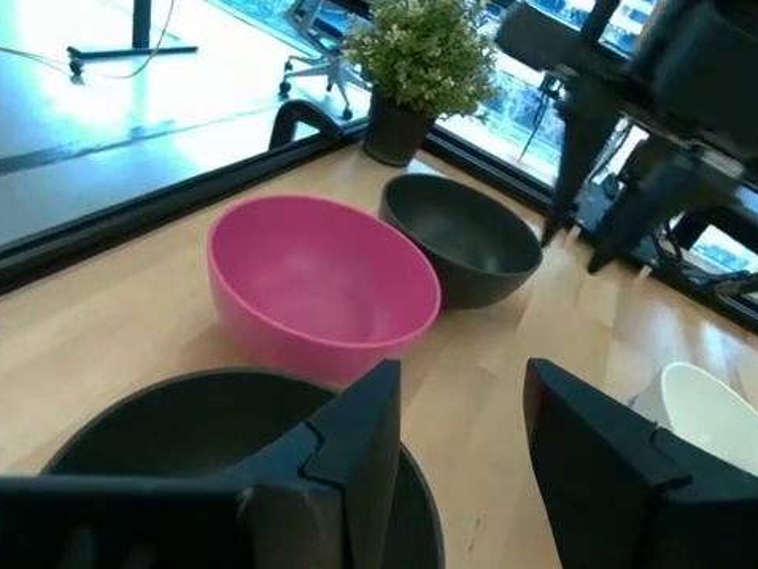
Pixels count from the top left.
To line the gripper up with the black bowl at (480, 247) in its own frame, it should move 5.3 centimetres to the right and 7.9 centimetres down.
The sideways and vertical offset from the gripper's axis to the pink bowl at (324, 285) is 8.1 centimetres to the left and 7.4 centimetres down.
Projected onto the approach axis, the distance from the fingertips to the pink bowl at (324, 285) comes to 27.3 centimetres.
